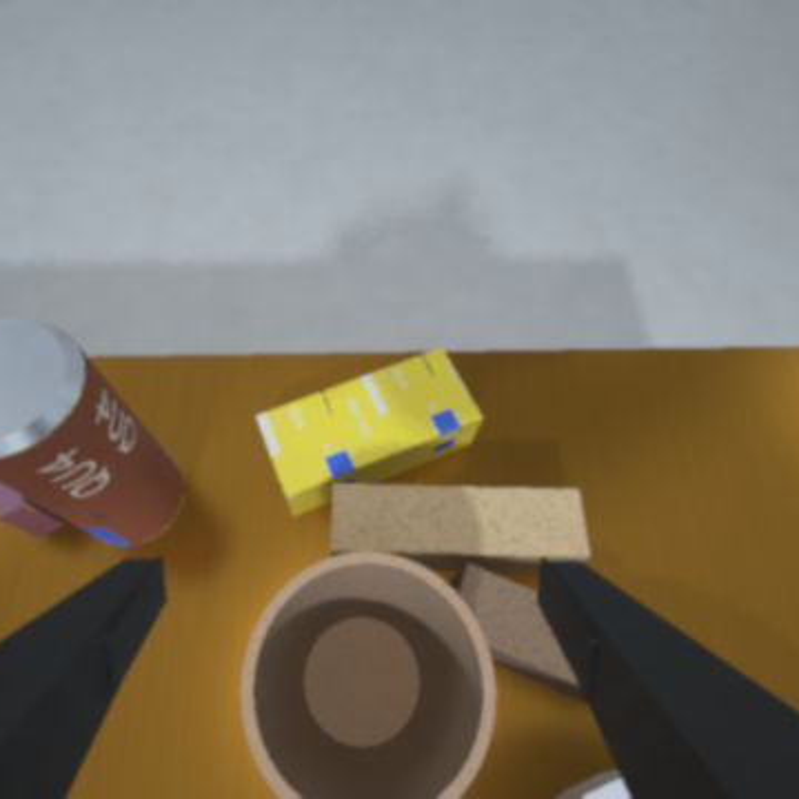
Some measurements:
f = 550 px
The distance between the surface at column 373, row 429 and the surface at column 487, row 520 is 7 cm.
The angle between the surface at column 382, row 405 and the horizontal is 0°.
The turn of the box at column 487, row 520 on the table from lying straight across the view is 1°.
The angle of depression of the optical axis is 63°.
